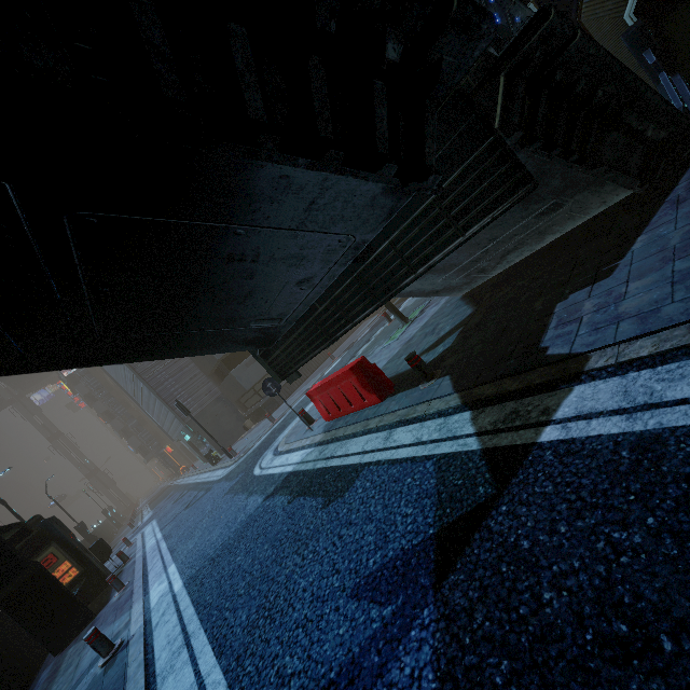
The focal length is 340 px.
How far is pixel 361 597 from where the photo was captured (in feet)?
9.68

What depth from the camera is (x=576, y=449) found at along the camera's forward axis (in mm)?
2586

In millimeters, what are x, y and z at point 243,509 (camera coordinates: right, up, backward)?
(-2376, -3835, -8047)

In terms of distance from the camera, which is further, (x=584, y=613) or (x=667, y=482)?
(x=667, y=482)

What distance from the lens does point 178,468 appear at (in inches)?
1558

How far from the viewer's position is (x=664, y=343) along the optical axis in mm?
2766

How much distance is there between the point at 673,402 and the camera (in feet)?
7.61

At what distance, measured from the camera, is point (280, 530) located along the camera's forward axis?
212 inches

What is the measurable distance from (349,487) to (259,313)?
107 inches

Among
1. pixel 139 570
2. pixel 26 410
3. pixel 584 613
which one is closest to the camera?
pixel 584 613

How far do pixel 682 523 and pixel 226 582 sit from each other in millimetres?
5694

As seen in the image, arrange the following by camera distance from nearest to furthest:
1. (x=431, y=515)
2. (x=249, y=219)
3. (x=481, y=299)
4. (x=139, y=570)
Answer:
(x=249, y=219) < (x=431, y=515) < (x=481, y=299) < (x=139, y=570)

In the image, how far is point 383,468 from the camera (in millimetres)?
4598

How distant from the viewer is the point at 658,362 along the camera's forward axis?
2.72 metres

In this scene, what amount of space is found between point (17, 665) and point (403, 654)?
13550mm

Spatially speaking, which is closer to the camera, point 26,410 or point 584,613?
point 584,613

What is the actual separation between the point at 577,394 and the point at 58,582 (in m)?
14.3

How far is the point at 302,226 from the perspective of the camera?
298 centimetres

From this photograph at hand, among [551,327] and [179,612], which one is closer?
[551,327]

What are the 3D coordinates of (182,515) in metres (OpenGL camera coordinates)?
(-6.56, -6.91, -13.95)

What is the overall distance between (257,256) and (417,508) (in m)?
2.88

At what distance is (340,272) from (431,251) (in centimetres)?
118

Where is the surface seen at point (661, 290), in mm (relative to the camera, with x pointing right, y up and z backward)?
(3022, 520, -3295)
